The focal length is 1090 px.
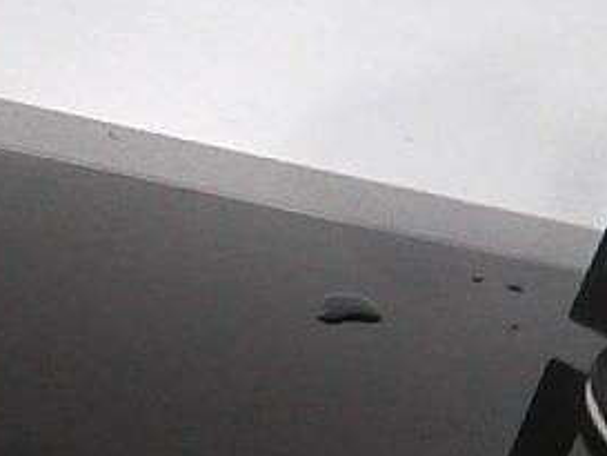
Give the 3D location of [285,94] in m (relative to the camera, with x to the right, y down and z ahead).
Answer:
(-0.009, -0.068, 0.571)

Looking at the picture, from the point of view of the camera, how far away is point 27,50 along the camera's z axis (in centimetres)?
53.7

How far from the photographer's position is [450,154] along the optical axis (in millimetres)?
599

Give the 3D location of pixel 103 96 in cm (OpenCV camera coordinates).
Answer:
(-10.1, -6.7, 55.3)

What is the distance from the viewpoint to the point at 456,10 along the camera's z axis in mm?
571

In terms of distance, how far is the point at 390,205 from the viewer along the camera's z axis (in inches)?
22.10

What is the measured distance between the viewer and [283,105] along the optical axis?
57.3cm

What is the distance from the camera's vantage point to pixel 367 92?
1.897 feet

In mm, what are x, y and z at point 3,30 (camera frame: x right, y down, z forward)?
(-147, -98, 531)

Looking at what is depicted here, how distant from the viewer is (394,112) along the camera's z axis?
1.919 feet

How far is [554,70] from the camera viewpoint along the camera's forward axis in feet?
1.94

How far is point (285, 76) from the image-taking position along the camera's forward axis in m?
0.57
